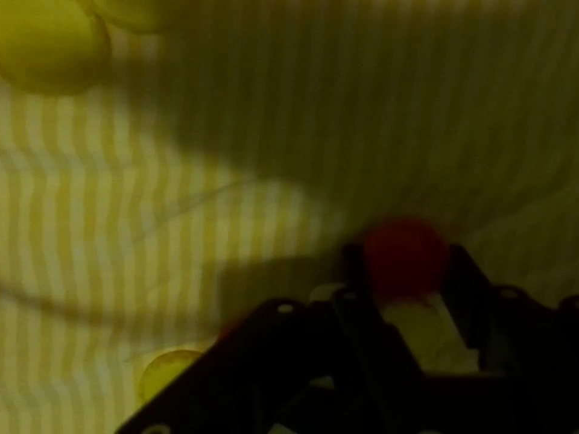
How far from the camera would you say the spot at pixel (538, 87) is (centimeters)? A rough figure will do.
13 centimeters
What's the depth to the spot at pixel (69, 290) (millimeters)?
161 millimeters
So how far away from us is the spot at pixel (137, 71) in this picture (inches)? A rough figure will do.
5 inches
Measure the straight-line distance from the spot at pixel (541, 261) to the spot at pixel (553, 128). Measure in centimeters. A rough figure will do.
5 centimeters
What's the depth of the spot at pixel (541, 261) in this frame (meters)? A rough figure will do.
0.15 meters
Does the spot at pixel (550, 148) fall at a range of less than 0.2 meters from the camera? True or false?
True
